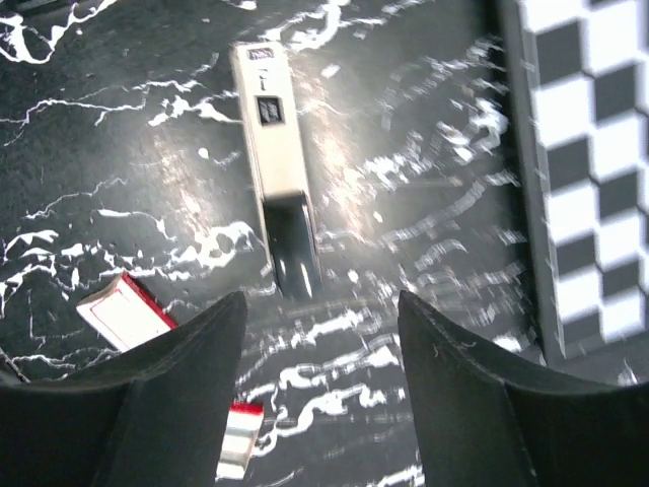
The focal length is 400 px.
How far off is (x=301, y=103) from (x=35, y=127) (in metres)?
0.16

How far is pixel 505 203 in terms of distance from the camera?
296 mm

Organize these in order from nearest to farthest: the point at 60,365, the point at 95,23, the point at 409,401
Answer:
the point at 95,23 → the point at 60,365 → the point at 409,401

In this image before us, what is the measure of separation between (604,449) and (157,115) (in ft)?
0.85

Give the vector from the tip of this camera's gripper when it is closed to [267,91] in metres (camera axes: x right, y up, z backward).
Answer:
(-0.029, 0.102, -0.061)

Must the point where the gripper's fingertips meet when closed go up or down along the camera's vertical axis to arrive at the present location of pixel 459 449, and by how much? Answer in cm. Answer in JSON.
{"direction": "down", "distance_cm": 2.3}

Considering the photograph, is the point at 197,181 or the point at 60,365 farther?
the point at 60,365

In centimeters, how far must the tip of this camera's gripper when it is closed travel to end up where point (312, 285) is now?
8.2

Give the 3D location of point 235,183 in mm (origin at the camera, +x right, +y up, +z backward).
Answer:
(-59, 43, -264)

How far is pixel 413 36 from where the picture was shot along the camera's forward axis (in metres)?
0.25

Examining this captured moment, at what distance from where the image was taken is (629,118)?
26.2cm

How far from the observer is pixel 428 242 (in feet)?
0.98

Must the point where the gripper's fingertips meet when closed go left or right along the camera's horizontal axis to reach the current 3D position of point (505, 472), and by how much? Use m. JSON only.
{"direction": "right", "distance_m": 0.032}

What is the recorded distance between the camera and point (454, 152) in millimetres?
276

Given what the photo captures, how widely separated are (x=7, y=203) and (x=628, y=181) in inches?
16.45

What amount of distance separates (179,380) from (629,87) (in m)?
0.31

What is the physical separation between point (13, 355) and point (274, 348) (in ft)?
0.62

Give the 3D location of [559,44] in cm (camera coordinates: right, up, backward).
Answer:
(14.2, 12.4, -23.9)

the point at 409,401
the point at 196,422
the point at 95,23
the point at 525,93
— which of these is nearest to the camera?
the point at 196,422

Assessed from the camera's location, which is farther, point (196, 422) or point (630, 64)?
point (630, 64)

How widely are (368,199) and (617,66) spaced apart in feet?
0.58

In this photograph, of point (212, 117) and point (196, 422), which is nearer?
point (196, 422)

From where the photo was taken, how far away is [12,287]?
0.27 meters

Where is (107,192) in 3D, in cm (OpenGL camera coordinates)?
(-14.0, 3.6, -25.5)

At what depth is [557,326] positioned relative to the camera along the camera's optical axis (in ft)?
1.05

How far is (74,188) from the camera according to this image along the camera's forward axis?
0.25 metres

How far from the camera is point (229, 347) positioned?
12.6cm
